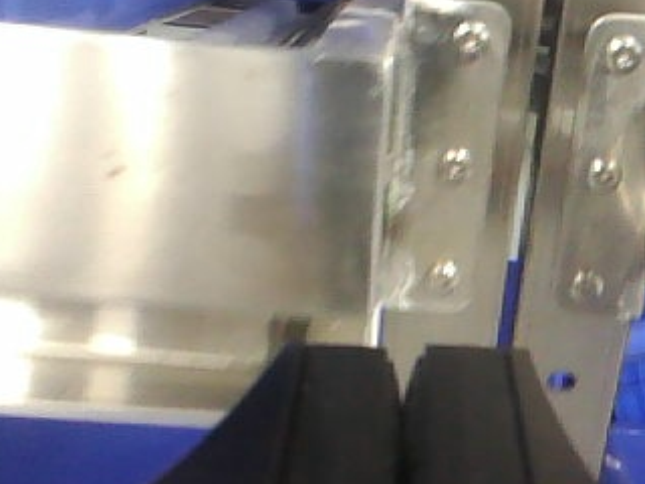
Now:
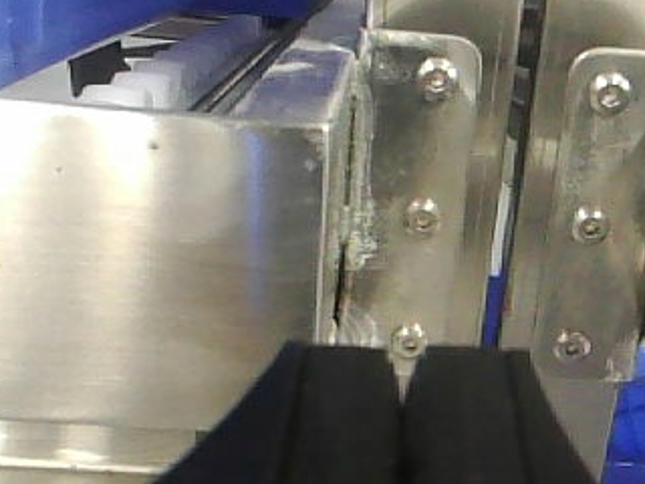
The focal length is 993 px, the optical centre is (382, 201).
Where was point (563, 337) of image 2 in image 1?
[579, 278]
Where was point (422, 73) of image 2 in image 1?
[457, 35]
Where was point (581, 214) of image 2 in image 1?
[597, 165]
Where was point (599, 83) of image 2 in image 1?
[614, 46]
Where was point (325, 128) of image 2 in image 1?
[385, 62]
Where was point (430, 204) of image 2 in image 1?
[463, 153]
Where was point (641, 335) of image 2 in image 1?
out of view
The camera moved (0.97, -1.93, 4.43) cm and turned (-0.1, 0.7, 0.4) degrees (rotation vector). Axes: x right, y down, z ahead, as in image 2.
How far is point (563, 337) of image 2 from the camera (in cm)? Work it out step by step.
Match in image 1: (579, 278)
Lens distortion: small
Corrected for the turn = (579, 278) rotated by (0.1, -0.7, -0.4) degrees = (567, 275)
Disparity in y = 275 - 337 = -62 px
Pixels from centre = 275 - 201 = 74 px
Depth = (focal length × move down - pixels from centre × move ahead) / disparity = (993 × (-1.93) - 74 × 4.43) / (-62) = (-1916.49 - 327.82) / (-62) = -2244.31 / (-62) = 36.2 cm
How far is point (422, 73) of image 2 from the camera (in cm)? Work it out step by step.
Match in image 1: (457, 35)
Lens distortion: small
Corrected for the turn = (457, 35) rotated by (0.1, -0.7, -0.4) degrees = (444, 33)
Disparity in y = 33 - 73 = -40 px
Pixels from centre = 33 - 201 = -168 px
Depth = (focal length × move down - pixels from centre × move ahead) / disparity = (993 × (-1.93) - (-168) × 4.43) / (-40) = (-1916.49 - (-744.24)) / (-40) = -1172.25 / (-40) = 29.3 cm
